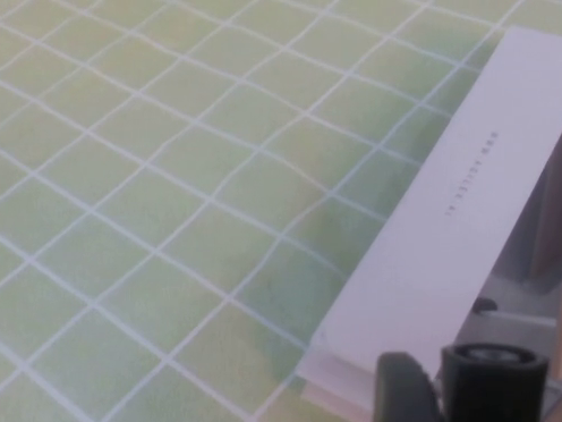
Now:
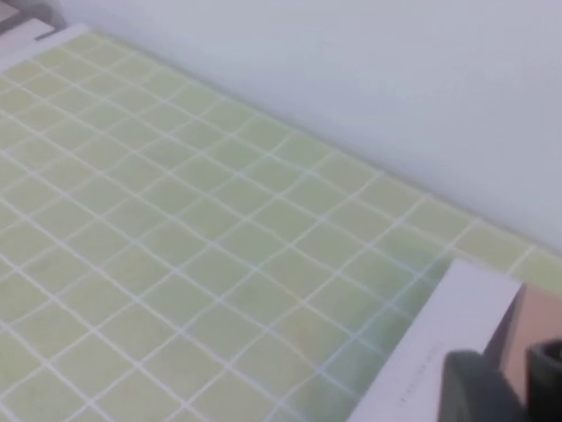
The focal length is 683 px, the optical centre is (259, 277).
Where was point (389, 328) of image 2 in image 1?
[423, 132]
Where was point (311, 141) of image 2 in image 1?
out of view
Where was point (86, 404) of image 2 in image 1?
[25, 262]
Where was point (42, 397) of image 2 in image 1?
out of view
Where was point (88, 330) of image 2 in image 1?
[26, 174]
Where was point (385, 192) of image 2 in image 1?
out of view
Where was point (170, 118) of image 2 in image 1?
out of view
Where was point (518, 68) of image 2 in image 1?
out of view
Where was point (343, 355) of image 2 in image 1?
[363, 171]
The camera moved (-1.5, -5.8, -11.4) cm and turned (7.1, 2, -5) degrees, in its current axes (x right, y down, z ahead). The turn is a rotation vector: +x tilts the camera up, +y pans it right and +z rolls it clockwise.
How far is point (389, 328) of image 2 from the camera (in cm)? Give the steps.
Match in image 1: (423, 132)
Lens distortion: small
With the camera's turn undone = (423, 132) rotated by (-7.1, -2, 5) degrees = (403, 233)
Shift in y = 233 - 328 = -95 px
Pixels from centre = 233 - 277 = -44 px
Depth = (focal length · move down - pixels from centre · move ahead) / shift = (683 · (-5.8) - (-44) · (-11.4)) / (-95) = (-3961.4 - 501.6) / (-95) = -4463 / (-95) = 47.0 cm
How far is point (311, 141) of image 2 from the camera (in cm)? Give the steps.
Match in image 1: out of view, so can't triangulate
Depth by eye ≈ 63.9 cm
